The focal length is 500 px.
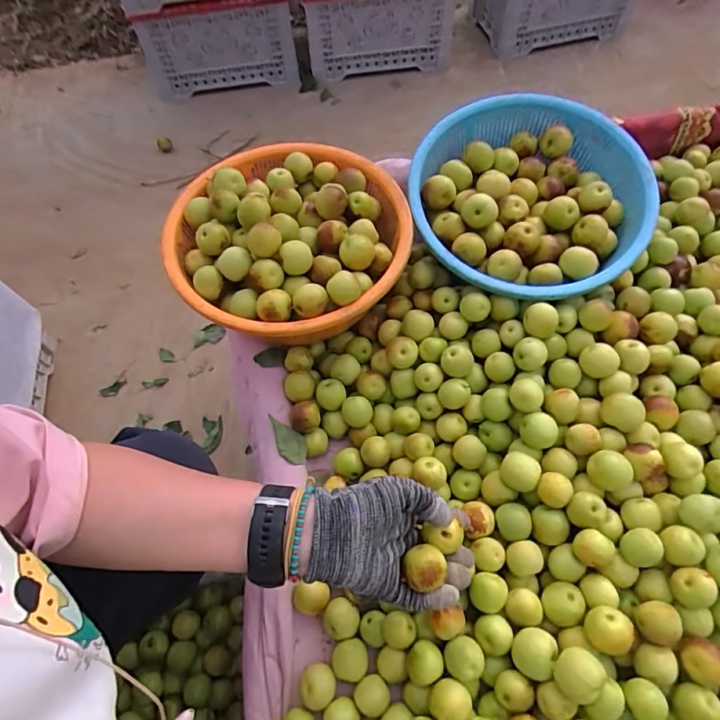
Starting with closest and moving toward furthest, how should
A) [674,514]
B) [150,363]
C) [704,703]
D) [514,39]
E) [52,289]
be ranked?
1. [704,703]
2. [674,514]
3. [150,363]
4. [52,289]
5. [514,39]

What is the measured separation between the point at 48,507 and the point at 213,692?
411mm

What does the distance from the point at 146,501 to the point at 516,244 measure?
1.405ft

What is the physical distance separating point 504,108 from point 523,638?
22.22 inches

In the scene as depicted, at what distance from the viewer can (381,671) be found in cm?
43.4

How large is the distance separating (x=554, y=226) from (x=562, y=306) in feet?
0.330

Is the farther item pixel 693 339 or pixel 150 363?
pixel 150 363

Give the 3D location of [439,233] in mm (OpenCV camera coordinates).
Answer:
(89, -141, 556)

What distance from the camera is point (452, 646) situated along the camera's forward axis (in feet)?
1.374

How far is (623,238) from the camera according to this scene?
0.550 meters

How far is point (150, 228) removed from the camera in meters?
1.230

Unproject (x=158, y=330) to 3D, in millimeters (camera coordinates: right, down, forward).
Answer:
(-441, -64, 1088)

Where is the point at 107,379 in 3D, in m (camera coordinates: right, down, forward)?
(-0.532, 0.040, 1.050)

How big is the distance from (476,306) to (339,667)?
36.6cm

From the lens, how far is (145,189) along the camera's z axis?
133.5 centimetres

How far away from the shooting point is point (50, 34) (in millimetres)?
1899

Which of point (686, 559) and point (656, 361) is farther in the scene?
point (656, 361)

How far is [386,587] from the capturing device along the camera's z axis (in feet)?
1.206

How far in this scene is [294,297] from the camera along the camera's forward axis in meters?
0.484

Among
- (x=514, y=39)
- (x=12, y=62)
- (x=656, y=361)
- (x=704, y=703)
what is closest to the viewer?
(x=704, y=703)

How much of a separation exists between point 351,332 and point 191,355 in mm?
590

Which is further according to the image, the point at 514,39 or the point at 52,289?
the point at 514,39

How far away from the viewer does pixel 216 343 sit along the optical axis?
1064 millimetres
